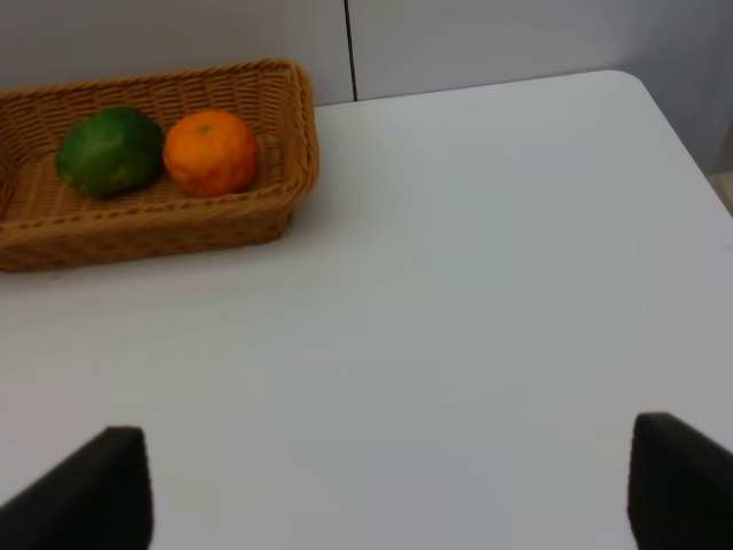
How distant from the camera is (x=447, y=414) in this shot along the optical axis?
1.410 ft

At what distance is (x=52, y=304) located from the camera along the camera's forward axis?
52.9cm

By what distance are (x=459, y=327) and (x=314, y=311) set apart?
106 mm

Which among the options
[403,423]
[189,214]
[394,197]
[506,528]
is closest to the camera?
[506,528]

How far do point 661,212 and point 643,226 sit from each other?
22 millimetres

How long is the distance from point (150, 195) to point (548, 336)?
1.139 ft

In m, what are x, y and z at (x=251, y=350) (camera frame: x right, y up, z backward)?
(-0.079, -0.049, -0.480)

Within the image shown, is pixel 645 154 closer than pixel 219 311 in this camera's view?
No

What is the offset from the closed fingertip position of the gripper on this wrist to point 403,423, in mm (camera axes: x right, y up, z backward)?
(20, -59, -308)

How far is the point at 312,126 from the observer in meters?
0.56

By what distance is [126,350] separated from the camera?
1.608 ft

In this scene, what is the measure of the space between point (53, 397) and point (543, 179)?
410 mm

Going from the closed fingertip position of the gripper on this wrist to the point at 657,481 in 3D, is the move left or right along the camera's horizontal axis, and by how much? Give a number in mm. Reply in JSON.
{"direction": "right", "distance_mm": 41}

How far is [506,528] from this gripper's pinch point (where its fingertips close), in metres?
0.29

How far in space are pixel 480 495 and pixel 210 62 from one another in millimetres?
465

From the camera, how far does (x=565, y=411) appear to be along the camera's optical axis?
42.3 cm

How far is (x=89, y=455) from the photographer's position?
4.11 inches

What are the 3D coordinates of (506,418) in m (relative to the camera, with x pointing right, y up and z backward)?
(0.087, -0.085, -0.424)

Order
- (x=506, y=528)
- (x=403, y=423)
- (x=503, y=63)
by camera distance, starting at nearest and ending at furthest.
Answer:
(x=506, y=528)
(x=403, y=423)
(x=503, y=63)

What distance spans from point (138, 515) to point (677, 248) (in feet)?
1.57

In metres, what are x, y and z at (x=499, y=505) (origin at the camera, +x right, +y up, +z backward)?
(0.075, -0.126, -0.386)

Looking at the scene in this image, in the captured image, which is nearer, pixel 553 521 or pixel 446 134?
pixel 553 521

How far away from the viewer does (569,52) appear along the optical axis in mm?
674

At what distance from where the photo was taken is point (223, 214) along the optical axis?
1.619 feet

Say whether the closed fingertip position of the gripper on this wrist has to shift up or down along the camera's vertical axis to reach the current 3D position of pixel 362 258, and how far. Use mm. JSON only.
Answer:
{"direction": "up", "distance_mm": 47}

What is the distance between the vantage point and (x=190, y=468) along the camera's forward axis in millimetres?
420

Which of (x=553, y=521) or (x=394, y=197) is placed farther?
(x=394, y=197)
